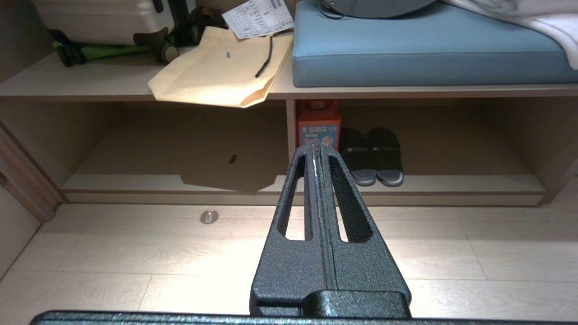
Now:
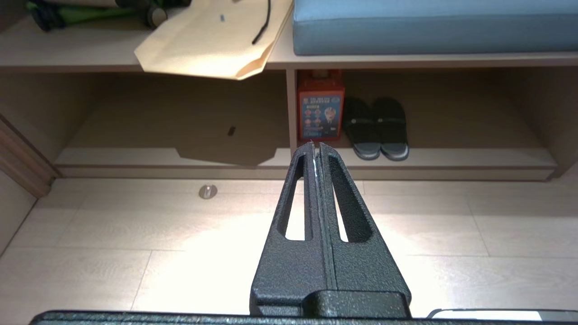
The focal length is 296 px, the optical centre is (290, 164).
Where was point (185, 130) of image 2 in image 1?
[189, 158]
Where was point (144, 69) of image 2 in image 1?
[156, 98]
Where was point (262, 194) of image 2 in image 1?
[262, 219]
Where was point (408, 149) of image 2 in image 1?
[402, 175]
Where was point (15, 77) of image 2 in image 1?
[35, 107]
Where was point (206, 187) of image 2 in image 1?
[207, 212]
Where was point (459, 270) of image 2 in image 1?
[457, 294]
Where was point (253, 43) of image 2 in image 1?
[256, 76]
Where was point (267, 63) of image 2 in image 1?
[269, 93]
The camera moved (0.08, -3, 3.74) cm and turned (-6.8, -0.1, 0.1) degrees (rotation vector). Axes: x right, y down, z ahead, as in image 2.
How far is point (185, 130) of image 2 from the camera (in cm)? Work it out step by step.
In image 1: (189, 158)
Lens distortion: small
Without the rotation = (189, 158) rotated by (6.8, 0.1, -0.1) degrees = (189, 123)
Parallax in y = 123 - 130 = -7 px, too small to triangulate
Depth by eye ~ 102.4 cm
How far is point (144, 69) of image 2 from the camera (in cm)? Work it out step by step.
In image 1: (156, 98)
Lens distortion: small
Without the rotation = (156, 98) rotated by (6.8, 0.1, -0.1) degrees = (152, 60)
Parallax in y = 60 - 69 = -9 px, too small to triangulate
Depth by eye ~ 62.5 cm
